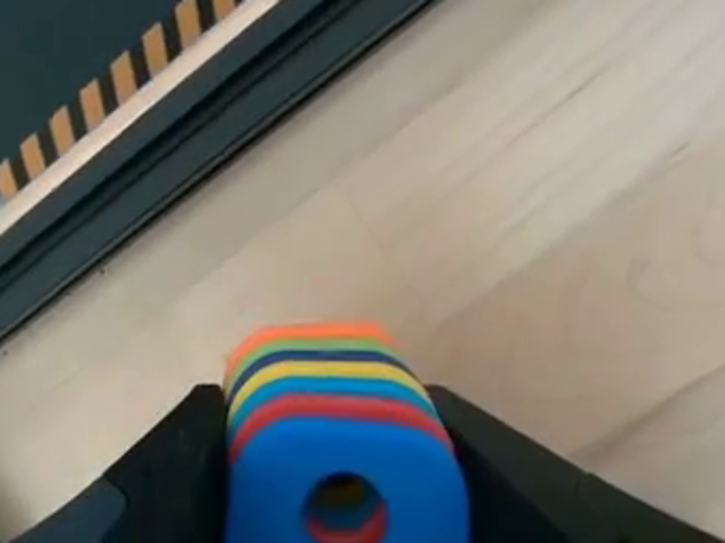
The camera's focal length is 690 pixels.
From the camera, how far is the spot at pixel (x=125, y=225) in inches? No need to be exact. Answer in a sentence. From the lens, the spot at pixel (x=125, y=225) is about 7 inches away.
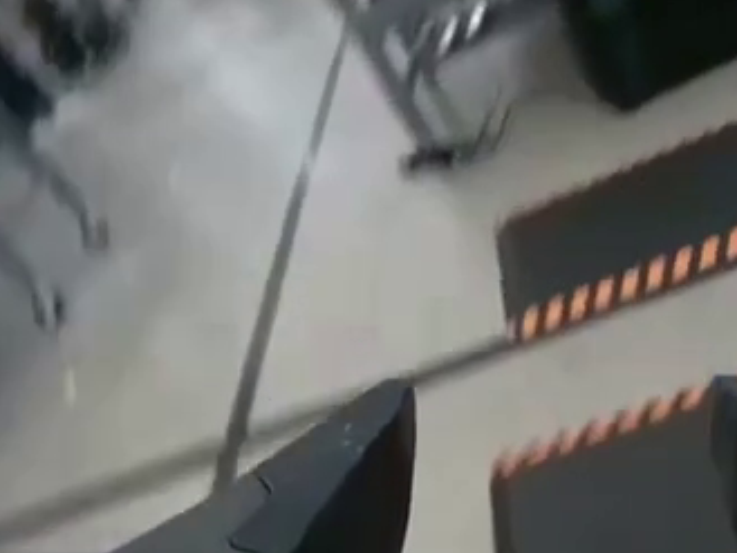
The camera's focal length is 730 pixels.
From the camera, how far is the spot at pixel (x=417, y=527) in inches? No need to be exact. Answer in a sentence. From the lens, the spot at pixel (x=417, y=527) is about 58 inches away.
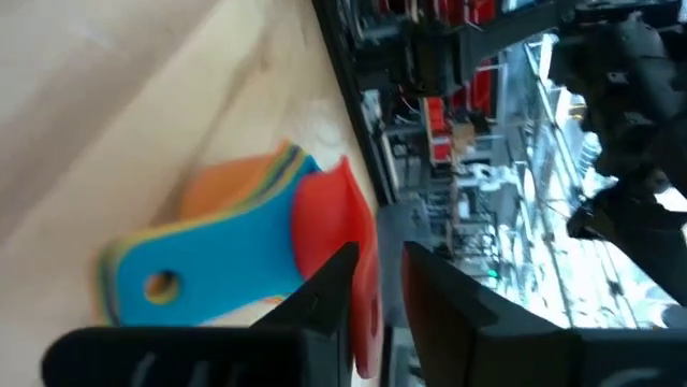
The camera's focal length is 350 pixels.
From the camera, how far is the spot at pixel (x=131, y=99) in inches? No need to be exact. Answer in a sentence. From the lens, the spot at pixel (x=131, y=99) is about 6 inches away.
